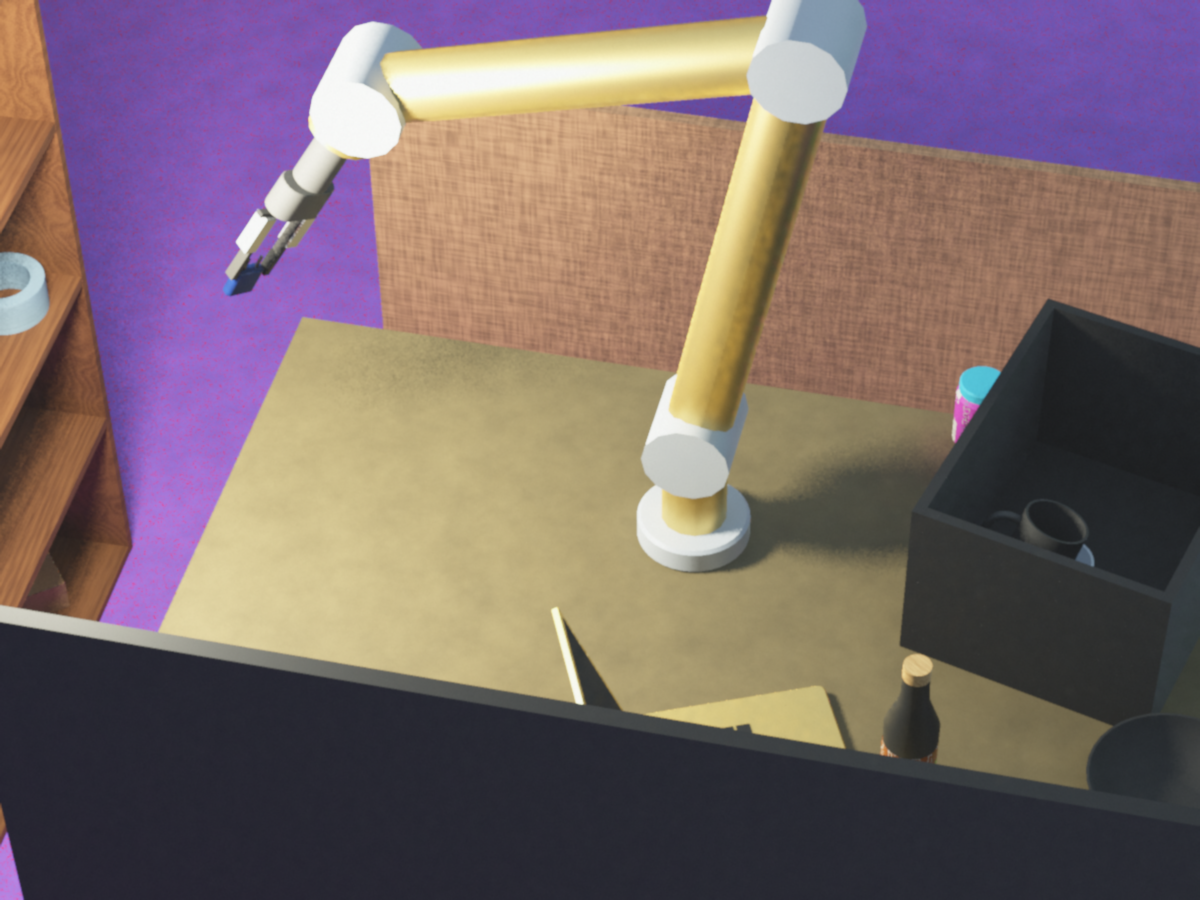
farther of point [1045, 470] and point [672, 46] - Point [1045, 470].
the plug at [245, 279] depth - 3.36 m.
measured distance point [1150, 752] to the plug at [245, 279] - 1.15 m.
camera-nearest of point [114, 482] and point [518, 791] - Point [518, 791].
